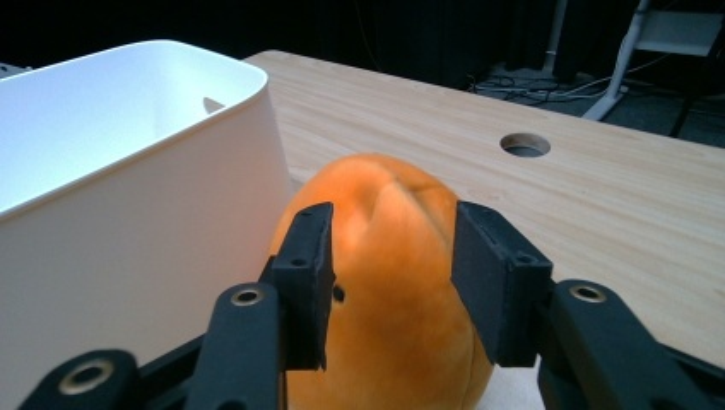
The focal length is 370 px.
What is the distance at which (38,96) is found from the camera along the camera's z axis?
25.1 centimetres

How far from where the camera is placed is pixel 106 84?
27.4 centimetres

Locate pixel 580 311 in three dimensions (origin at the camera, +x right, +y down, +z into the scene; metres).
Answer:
(0.036, 0.018, 0.061)

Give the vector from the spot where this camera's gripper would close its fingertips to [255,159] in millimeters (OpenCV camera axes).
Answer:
(-63, -30, 79)

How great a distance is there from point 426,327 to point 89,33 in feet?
5.148

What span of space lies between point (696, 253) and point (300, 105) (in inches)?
17.64

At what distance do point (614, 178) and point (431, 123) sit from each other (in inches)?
7.68

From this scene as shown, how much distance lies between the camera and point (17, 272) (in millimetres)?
132

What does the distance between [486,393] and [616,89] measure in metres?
1.875

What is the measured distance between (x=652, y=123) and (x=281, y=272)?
76.34 inches

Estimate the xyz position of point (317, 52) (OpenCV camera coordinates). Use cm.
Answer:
(-20.2, -69.0, 167.6)

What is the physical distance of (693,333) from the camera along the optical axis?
8.66 inches

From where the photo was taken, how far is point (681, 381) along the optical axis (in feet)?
0.156

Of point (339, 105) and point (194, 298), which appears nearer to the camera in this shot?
point (194, 298)

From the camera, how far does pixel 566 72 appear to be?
73.84 inches

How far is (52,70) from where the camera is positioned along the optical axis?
0.251 m

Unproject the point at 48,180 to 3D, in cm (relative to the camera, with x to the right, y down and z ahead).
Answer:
(-23.2, -1.8, 27.4)

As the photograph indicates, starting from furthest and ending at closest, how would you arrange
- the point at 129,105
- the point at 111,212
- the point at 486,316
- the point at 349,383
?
the point at 129,105
the point at 111,212
the point at 349,383
the point at 486,316

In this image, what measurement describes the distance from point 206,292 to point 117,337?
0.045 meters

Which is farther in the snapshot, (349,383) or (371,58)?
(371,58)

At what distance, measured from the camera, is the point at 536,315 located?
0.071 meters

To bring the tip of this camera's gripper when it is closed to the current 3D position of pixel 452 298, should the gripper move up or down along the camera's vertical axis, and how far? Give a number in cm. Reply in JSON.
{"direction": "down", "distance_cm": 2.0}

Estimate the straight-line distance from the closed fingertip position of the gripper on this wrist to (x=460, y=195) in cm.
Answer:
23.8

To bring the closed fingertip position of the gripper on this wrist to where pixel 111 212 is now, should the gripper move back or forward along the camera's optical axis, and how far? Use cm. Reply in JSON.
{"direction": "forward", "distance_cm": 3.6}

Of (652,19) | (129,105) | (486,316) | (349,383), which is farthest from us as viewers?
(652,19)

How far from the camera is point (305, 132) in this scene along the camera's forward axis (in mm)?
457

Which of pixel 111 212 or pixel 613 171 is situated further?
pixel 613 171
